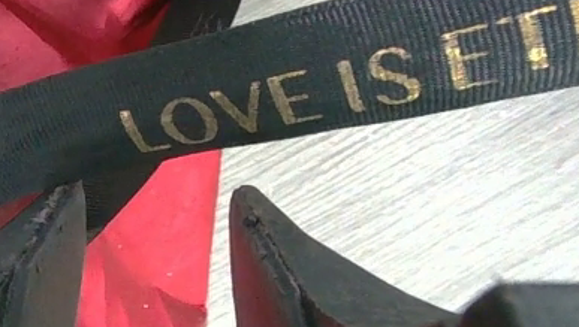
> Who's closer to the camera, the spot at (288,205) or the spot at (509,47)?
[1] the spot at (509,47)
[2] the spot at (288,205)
1
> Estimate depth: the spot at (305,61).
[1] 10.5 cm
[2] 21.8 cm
1
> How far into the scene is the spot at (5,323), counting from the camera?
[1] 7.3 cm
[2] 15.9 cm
1
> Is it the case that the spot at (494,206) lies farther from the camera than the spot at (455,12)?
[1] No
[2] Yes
2
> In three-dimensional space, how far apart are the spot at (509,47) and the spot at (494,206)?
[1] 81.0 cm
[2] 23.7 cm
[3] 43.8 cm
2
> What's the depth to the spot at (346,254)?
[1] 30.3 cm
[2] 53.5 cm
1
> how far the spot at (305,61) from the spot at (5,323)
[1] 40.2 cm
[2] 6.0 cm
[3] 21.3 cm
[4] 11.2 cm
2
